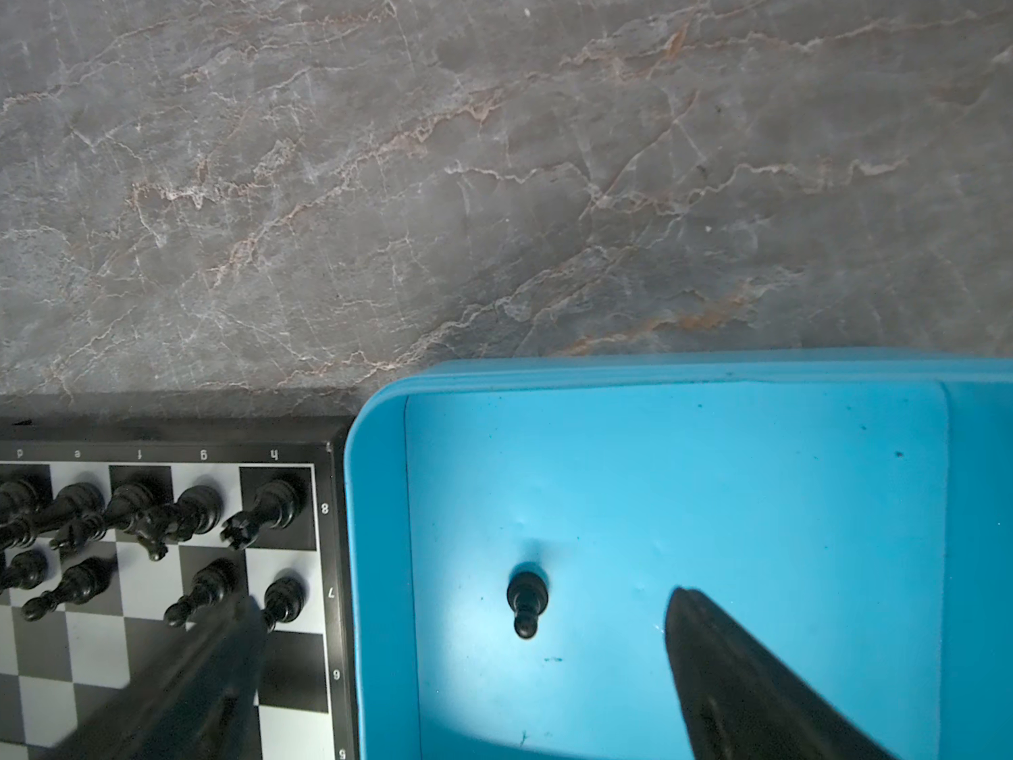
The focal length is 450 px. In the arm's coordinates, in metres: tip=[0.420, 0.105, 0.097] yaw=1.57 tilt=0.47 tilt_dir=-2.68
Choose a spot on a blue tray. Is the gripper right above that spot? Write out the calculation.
Blue tray: at (383, 549)
Spot straight below the gripper: (504, 484)
Offset right in the image ≈ -0.036 m
Offset up in the image ≈ -0.012 m
Image right, in the arm's axes = (cos(yaw), sin(yaw)) = (cos(1.57), sin(1.57)) = (0.001, 1.000)
Image up, in the arm's axes = (-sin(yaw), cos(yaw)) = (-1.000, 0.001)
Move = offset right × image right + offset up × image up = -0.036 × (0.001, 1.000) + (-0.012) × (-1.000, 0.001) = (0.012, -0.036) m
New position = tip + move = (0.420, 0.105) + (0.012, -0.036) = (0.432, 0.069) m
Length of the move = √(0.012² + (-0.036)²) = 0.038 m
Lined up (within 0.02 m)? 0.038 ≥ 0.02, so no
